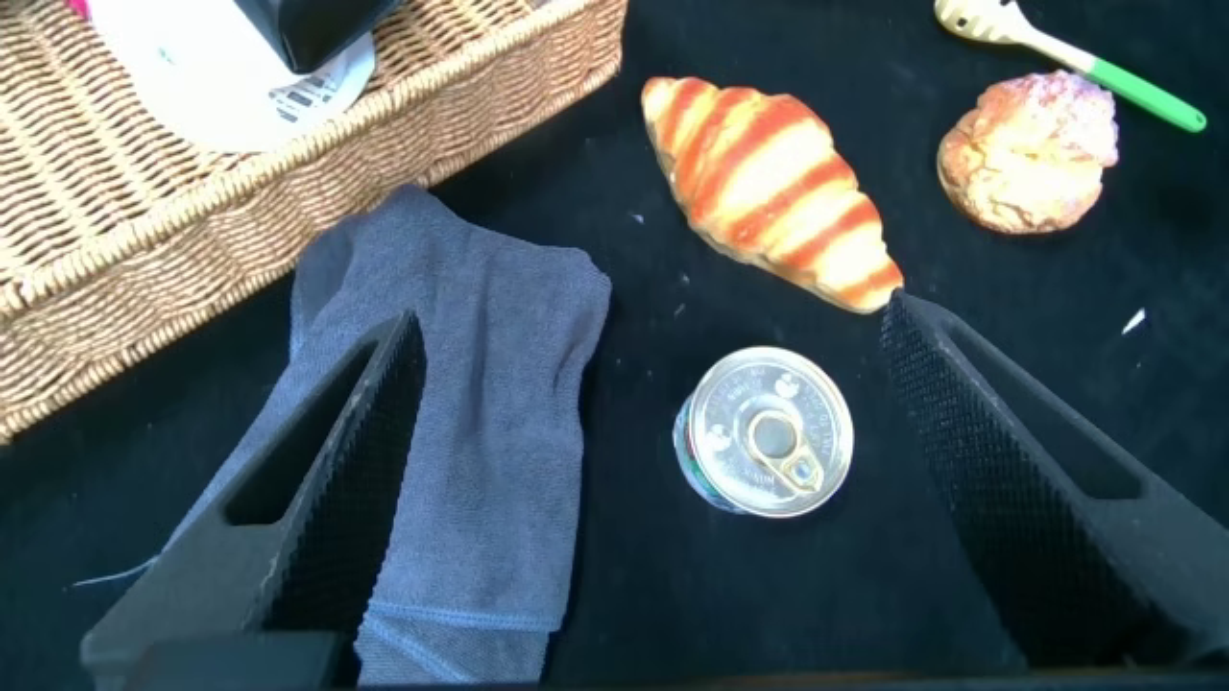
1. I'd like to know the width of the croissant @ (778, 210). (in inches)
2.8
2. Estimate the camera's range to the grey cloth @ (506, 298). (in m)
0.263
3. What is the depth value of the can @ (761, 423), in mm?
242
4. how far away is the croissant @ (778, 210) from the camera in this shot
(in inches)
10.8
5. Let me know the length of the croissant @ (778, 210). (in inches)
4.8
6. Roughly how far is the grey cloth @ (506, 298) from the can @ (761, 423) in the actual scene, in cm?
11.6
